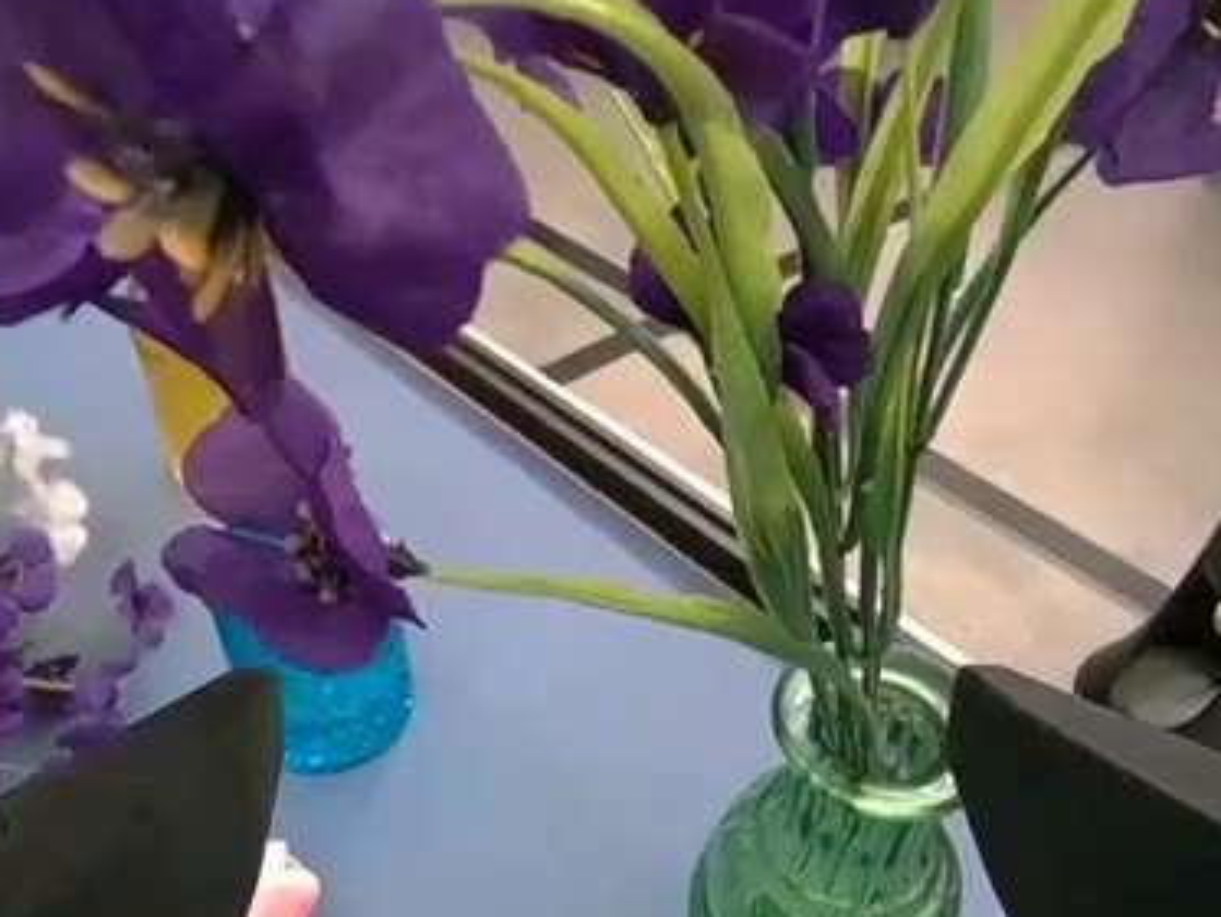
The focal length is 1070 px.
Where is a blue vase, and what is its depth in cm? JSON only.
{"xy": [345, 709], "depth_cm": 37.2}
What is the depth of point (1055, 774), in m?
0.09
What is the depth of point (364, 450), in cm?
52.2
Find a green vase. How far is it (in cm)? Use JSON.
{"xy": [826, 879], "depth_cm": 25.7}
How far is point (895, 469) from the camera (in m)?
0.18
